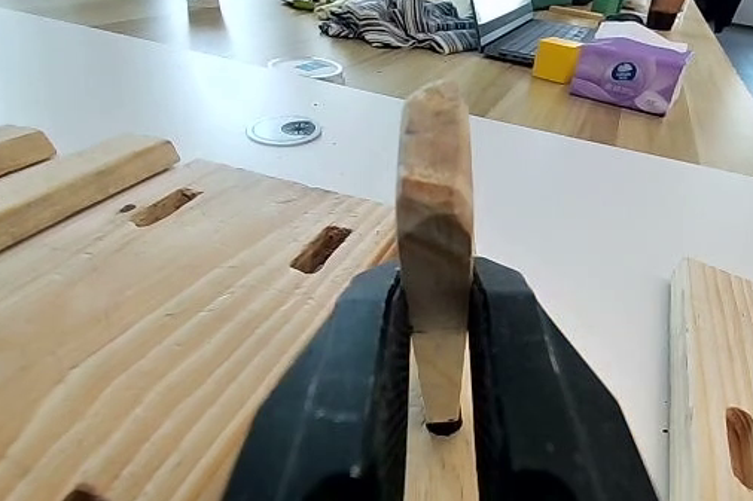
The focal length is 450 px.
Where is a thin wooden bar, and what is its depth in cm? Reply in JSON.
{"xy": [438, 196], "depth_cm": 7.5}
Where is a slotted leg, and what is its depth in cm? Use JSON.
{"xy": [726, 393], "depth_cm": 17.2}
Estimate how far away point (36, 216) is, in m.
0.217
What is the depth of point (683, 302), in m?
0.216
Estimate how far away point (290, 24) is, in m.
0.724
